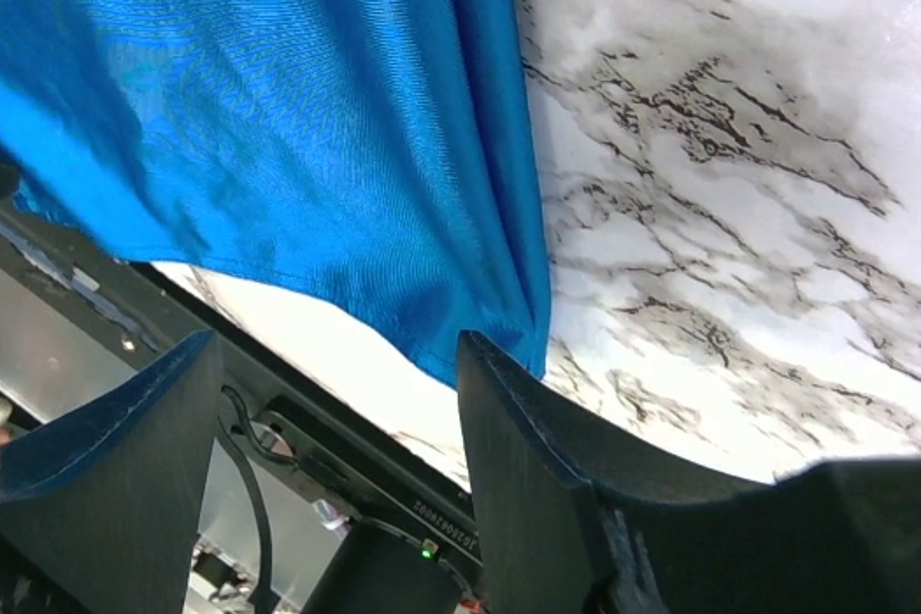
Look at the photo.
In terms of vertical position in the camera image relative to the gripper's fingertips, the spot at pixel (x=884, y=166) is further up.
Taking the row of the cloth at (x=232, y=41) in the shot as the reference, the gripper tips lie below it.
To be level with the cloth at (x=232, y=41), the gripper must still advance 2.5 in.
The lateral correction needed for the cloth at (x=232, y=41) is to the left.
